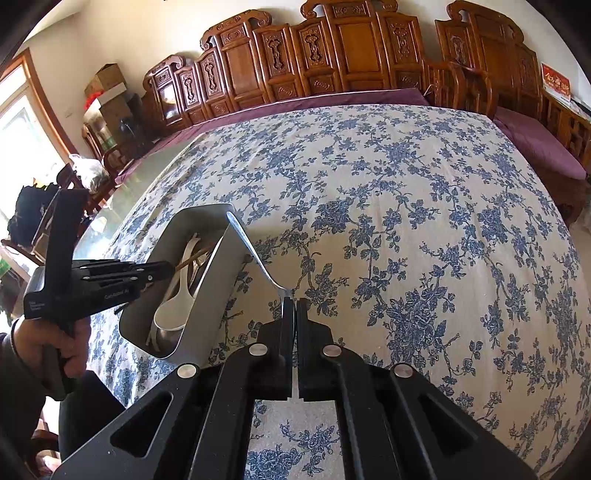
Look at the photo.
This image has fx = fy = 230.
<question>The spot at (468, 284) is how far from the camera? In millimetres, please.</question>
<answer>189</answer>
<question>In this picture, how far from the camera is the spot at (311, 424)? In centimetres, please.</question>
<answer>15.6</answer>
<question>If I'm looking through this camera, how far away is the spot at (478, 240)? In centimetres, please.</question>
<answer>21.1</answer>
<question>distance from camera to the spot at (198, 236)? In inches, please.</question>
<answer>13.5</answer>
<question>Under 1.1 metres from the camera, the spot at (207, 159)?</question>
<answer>yep</answer>
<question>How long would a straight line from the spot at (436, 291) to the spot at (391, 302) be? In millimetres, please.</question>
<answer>52</answer>
